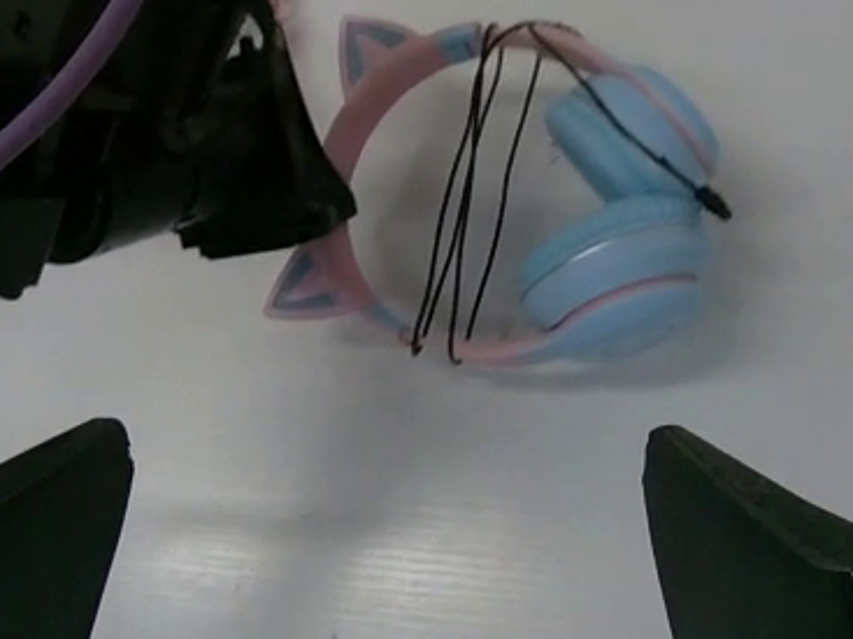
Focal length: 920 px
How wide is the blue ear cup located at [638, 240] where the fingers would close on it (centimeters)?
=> 8.5
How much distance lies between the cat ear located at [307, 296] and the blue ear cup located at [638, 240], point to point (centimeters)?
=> 17.0
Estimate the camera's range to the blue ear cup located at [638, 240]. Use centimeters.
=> 39.1
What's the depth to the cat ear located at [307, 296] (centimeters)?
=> 46.8
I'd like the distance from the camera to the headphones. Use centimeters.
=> 39.7
